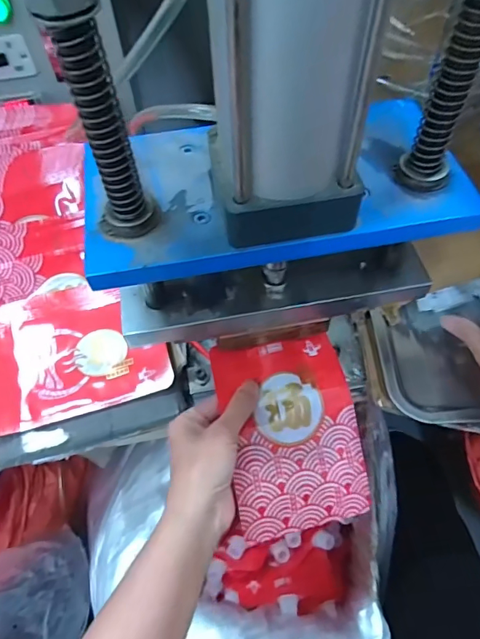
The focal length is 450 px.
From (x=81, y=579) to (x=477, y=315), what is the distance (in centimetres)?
52.7

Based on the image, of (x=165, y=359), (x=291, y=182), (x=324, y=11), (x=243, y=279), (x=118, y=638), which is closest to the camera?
(x=324, y=11)

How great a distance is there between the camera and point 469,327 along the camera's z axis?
1.378 feet

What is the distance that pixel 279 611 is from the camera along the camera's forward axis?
509 millimetres

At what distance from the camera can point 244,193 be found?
22.8cm

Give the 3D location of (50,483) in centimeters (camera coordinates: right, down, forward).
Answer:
(-27.4, 23.7, 64.7)

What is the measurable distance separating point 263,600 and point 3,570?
295 millimetres

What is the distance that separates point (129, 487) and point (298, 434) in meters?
0.25

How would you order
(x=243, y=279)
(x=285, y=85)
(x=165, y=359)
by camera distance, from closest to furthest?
(x=285, y=85) < (x=243, y=279) < (x=165, y=359)

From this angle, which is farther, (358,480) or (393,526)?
(393,526)

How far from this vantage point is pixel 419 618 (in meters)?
0.45

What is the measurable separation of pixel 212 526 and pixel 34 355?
0.799 feet

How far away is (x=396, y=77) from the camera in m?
0.32

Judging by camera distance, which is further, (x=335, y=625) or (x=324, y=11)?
(x=335, y=625)

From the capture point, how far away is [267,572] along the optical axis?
0.56 meters

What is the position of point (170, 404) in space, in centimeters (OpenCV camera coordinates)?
(-6.5, 8.0, 41.8)

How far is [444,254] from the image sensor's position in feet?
1.36

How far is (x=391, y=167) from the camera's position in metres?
0.28

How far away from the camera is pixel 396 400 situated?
0.42 m

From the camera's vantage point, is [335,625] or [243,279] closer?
[243,279]

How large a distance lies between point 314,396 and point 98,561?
0.30 meters

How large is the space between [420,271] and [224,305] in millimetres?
154

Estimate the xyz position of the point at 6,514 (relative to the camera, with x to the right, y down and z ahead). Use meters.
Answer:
(-0.303, 0.253, 0.580)
